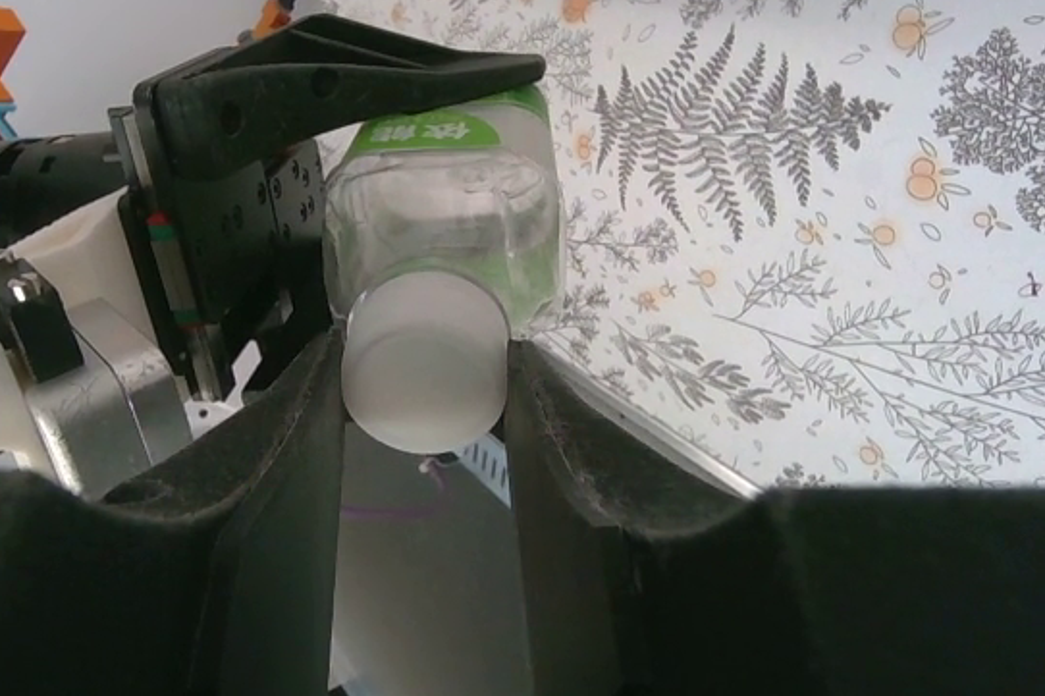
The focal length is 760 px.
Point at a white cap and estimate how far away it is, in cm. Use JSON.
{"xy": [427, 334], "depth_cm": 13.6}
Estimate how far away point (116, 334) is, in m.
0.141
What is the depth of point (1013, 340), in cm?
27.9
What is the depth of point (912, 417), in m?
0.310
